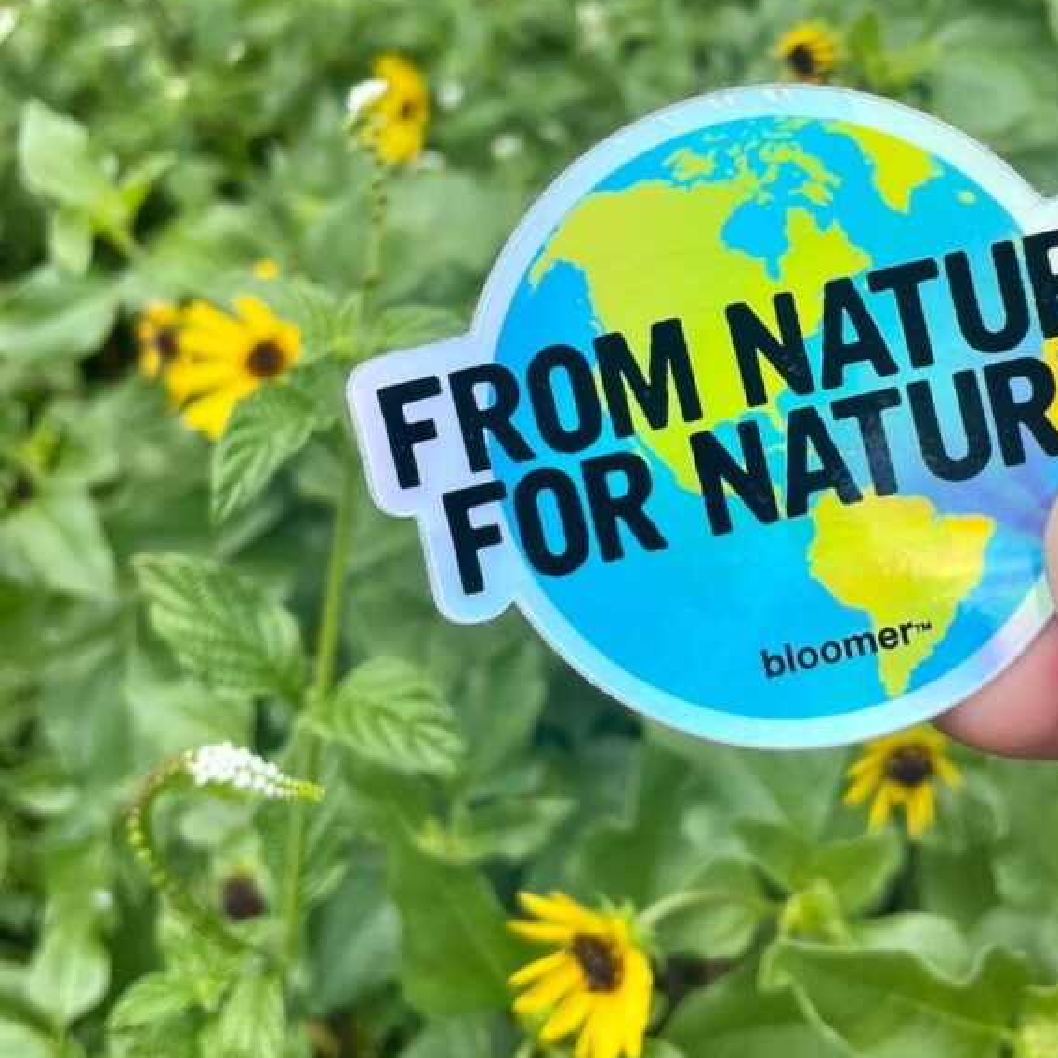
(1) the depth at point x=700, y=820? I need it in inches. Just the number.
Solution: 20
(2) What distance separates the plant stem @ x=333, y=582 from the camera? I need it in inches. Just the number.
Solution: 18
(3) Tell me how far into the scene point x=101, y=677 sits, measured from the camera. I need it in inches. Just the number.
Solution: 23
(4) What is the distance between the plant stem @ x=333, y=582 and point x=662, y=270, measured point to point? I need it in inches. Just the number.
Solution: 4
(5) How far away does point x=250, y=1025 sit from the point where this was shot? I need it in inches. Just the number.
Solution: 16
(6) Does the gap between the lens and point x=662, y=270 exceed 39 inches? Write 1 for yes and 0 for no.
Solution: 0
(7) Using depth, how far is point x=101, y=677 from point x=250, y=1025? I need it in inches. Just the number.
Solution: 8
